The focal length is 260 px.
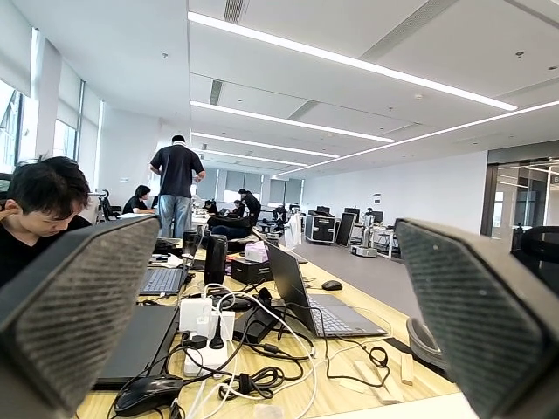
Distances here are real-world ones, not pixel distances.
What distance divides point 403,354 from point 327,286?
0.562 metres

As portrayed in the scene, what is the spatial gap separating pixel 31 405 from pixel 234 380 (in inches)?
21.88

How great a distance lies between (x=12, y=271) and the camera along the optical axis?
851 millimetres

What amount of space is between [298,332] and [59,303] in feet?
2.610

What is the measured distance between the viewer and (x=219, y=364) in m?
0.554

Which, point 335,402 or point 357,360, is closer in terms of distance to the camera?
point 335,402

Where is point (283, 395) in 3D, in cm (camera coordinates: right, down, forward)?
(1.1, 35.0, 51.6)

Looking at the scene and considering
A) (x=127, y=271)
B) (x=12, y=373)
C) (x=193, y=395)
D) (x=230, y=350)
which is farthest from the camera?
(x=230, y=350)

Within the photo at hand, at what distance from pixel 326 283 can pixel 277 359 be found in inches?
26.84

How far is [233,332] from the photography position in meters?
0.700

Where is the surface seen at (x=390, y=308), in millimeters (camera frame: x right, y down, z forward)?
(445, 364, 1039)

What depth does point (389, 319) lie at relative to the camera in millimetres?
923

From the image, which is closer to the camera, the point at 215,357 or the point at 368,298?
the point at 215,357

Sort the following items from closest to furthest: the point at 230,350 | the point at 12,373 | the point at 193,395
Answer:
the point at 12,373
the point at 193,395
the point at 230,350

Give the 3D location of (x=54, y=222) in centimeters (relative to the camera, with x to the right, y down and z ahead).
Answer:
(-69.6, 2.0, 82.7)

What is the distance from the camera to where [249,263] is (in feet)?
4.060

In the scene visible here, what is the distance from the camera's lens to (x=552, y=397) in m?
0.041

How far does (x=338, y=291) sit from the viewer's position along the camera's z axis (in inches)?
48.05

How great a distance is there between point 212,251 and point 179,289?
0.664ft

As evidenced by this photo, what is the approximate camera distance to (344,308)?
972mm

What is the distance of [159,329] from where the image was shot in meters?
0.673

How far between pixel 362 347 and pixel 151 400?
518 mm

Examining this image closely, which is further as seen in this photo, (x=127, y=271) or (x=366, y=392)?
(x=366, y=392)
